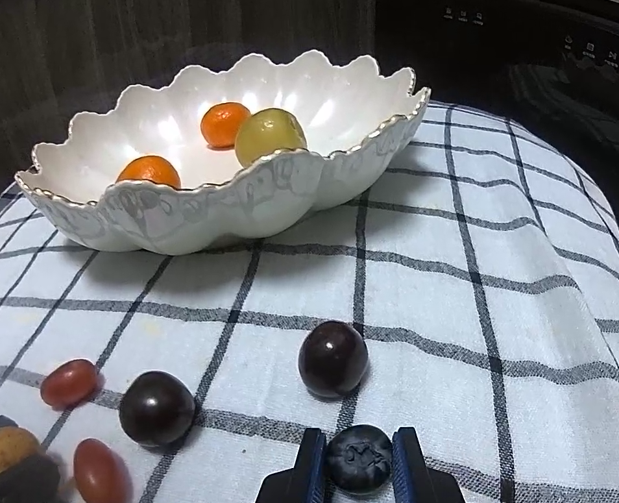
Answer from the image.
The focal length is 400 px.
> Taking 200 mm as the threshold, is point (547, 311) beyond it from the camera? Return a boolean.
false
> Does the scalloped bowl at pixel (197, 209) lie farther from the camera than the blueberry at pixel (358, 457)? Return a boolean.
true
> Estimate depth: the checked cloth at pixel (481, 300).
173 mm
> Please report the distance between the lens and point (265, 350).
165 mm
> Could you work out the distance between the blueberry at pixel (358, 457) and the scalloped bowl at pixel (197, 209)?
119 mm
> What's the difference between how far point (527, 429) is and how far point (403, 500) is from the camera?
36 mm
